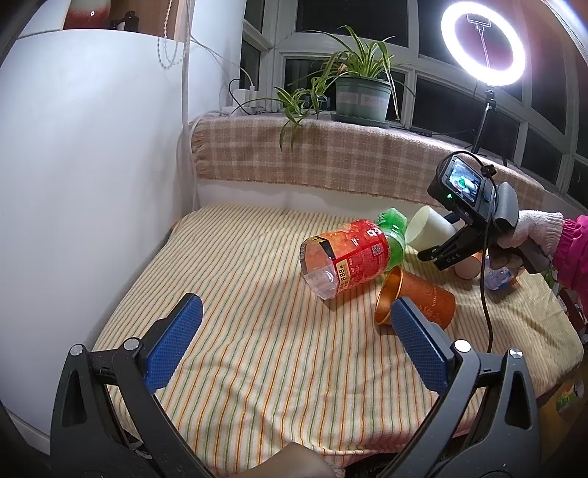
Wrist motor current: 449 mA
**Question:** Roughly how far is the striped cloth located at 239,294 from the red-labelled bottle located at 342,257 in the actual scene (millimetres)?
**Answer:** 138 millimetres.

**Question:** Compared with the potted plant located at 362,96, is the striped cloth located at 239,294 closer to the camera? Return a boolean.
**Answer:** True

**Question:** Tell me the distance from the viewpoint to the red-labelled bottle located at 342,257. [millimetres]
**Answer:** 245 millimetres.

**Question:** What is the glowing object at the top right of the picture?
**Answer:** It is a ring light on a stand.

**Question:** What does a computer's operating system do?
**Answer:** It manages the computer's hardware and lets other programs run on it.

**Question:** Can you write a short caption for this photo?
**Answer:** A robot gripper faces a table with a bottle and cups on it, while a gloved hand holds another device nearby.

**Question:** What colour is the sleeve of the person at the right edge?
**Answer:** Bright pink

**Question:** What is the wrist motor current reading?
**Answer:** 449 mA

